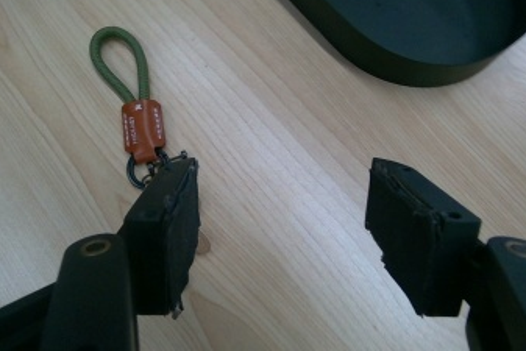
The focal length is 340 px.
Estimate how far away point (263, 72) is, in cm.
23.5
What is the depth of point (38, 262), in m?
0.199
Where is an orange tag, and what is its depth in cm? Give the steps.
Position in the image: (141, 111)
Edges: (141, 100), (145, 162)
Span in the image = √((145 − 141)² + (162 − 100)²) = 62 px
True span ≈ 4.0 cm
Depth = focal length × true span / span in the image = 340 × 4.0 / 62 = 21.9 cm
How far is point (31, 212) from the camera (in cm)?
20.7
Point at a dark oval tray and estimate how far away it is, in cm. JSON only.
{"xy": [420, 28], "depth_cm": 24.6}
